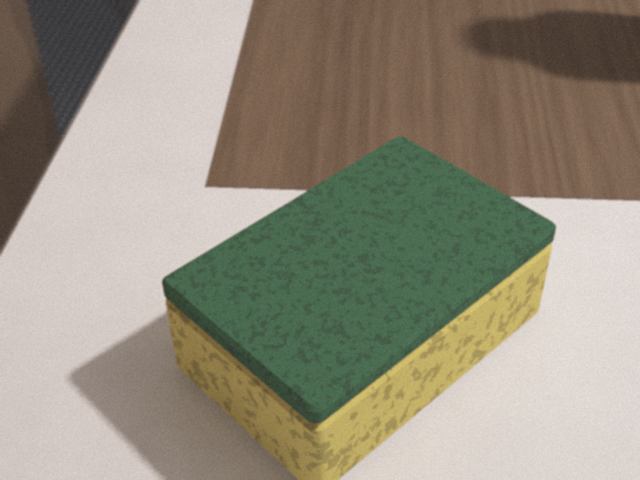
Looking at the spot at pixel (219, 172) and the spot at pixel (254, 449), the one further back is the spot at pixel (219, 172).
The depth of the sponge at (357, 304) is 22 centimeters.
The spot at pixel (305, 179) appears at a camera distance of 31 centimeters.
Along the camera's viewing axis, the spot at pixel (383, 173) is 26 centimeters out.
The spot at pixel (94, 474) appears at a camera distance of 23 centimeters.
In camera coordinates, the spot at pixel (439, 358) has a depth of 23 centimeters.
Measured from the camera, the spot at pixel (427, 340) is 22 centimeters away.
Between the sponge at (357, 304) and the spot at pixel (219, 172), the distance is 11 centimeters.
